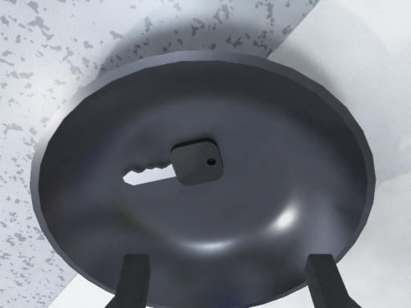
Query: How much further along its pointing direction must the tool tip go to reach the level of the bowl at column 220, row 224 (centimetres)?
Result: about 3.4cm
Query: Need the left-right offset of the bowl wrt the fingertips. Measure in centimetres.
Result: 0.1cm left
